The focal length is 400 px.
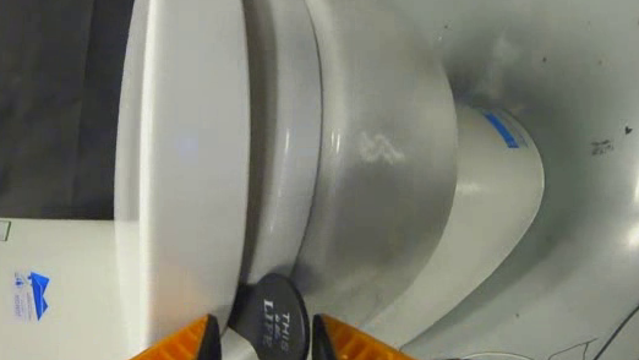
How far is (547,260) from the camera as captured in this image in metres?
0.465

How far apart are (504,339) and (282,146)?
1.752 ft

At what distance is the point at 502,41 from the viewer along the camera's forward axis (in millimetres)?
515

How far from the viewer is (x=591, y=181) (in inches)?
16.69

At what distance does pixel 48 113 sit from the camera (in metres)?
0.856

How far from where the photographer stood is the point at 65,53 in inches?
31.04

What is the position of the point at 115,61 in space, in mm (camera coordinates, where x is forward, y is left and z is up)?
(854, 496, 331)

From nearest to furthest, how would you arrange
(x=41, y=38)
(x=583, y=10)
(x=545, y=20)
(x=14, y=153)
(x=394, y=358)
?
(x=394, y=358), (x=583, y=10), (x=545, y=20), (x=41, y=38), (x=14, y=153)

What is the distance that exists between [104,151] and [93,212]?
0.237 metres

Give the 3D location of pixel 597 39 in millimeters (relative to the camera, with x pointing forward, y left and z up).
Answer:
(400, -373, 196)

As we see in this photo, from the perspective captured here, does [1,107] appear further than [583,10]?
Yes

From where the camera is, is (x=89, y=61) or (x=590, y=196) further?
(x=89, y=61)

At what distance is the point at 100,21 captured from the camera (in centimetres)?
77.9

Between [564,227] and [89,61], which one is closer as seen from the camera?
[564,227]

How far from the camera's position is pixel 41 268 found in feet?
1.345

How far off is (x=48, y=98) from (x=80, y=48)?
7.01 inches

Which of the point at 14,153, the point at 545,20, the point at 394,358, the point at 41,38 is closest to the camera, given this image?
the point at 394,358

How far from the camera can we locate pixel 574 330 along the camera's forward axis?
408 millimetres

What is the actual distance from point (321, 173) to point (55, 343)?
42.2cm

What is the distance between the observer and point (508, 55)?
50.9 centimetres

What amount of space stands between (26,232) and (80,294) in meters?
0.137

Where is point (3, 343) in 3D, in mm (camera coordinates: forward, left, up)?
(309, 343, -223)

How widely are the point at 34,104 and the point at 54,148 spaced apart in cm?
15.4
